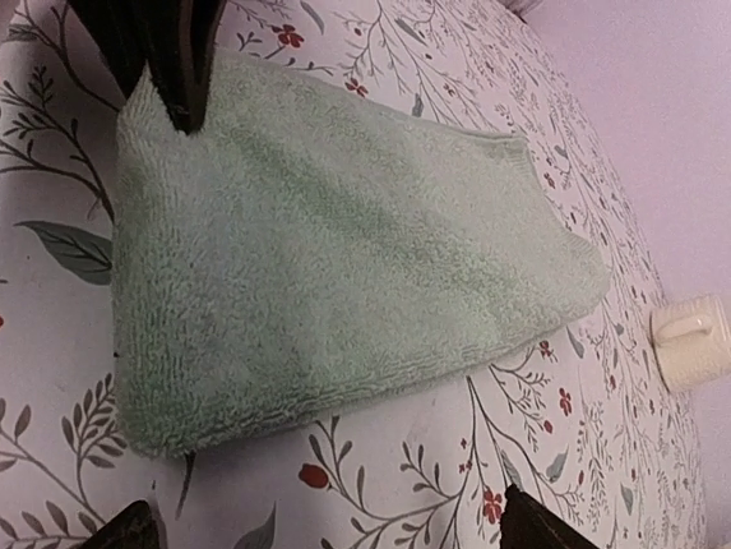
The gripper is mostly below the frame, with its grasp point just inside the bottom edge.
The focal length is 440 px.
How far apart are the fingertips and the green towel near 329,249?
A. 13.5cm
B. 9.3cm
C. 6.4cm
B. 9.3cm
